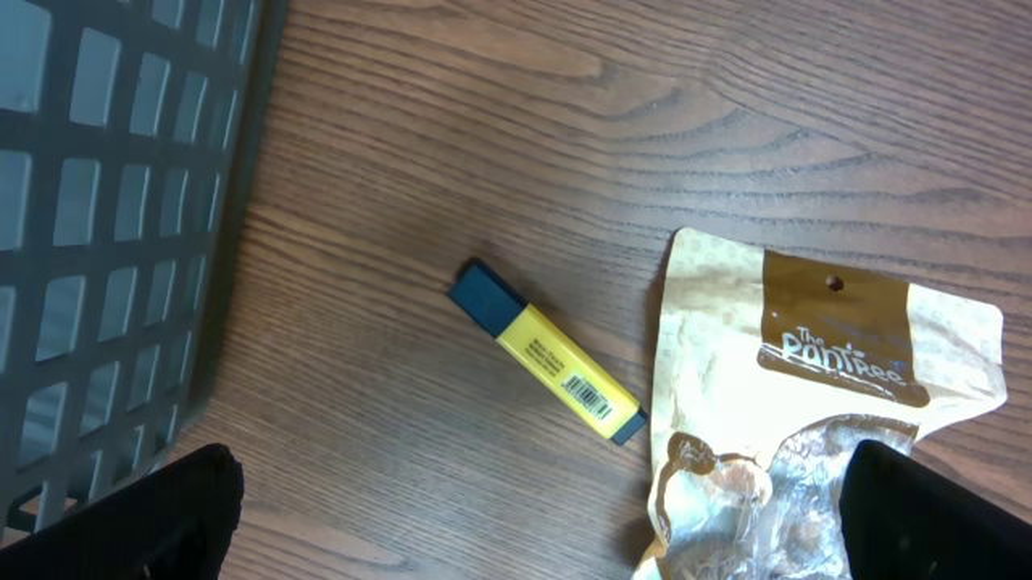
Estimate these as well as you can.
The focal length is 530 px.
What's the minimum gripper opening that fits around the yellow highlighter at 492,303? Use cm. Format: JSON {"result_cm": 2.4}
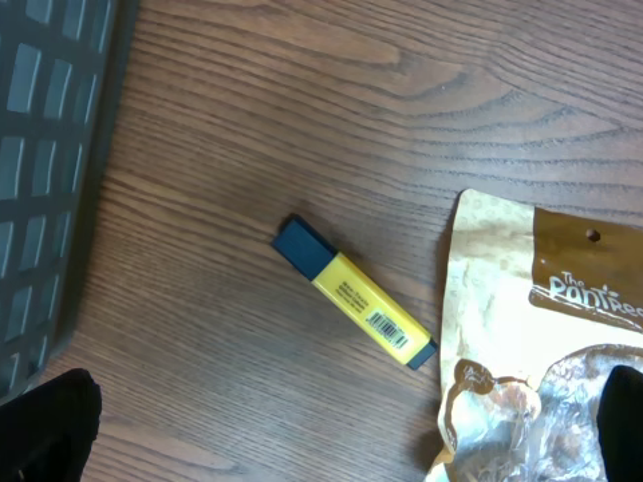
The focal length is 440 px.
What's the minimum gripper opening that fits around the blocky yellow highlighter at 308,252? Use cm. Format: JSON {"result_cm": 2.4}
